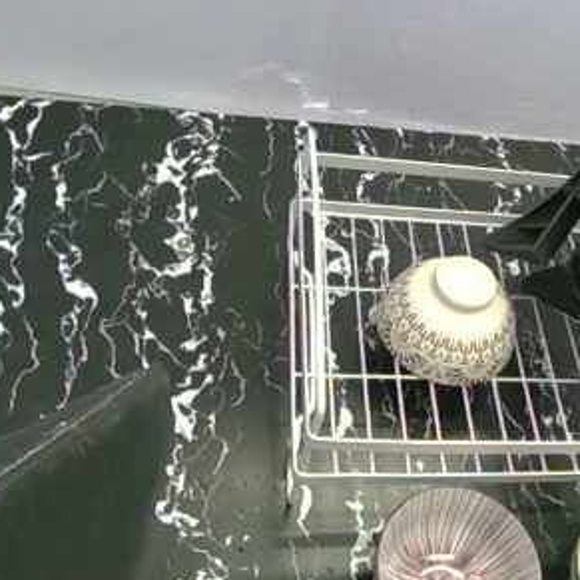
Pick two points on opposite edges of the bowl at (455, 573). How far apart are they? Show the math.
True size ≈ 11.0 cm
Opposite edges: (375, 575), (541, 575)
Size in pixels = 541 - 375 = 166 px
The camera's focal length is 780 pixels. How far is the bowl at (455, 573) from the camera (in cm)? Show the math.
Depth = focal length * true size / size in pixels = 780 * 11.0 / 166 = 51.7 cm
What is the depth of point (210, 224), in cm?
70.5
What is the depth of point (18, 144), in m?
0.708
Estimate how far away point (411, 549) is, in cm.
53.9
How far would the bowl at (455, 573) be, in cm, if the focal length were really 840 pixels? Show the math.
Depth = focal length * true size / size in pixels = 840 * 11.0 / 166 = 55.7 cm
